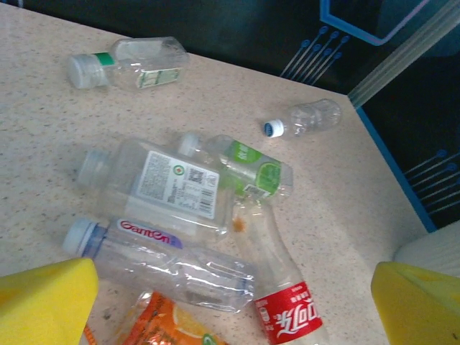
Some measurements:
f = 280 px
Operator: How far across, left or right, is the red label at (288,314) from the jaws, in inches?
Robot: Right by 2.2 inches.
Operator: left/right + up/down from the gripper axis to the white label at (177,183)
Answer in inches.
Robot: Left by 2.4 inches, then down by 3.0 inches.
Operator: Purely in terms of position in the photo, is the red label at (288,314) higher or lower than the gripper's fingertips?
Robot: Lower.
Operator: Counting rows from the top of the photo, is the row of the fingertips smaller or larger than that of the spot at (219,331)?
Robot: Smaller.
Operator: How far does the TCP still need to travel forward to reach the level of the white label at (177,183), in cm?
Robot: 19.6 centimeters.
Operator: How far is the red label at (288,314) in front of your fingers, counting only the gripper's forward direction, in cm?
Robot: 11.6 centimeters.
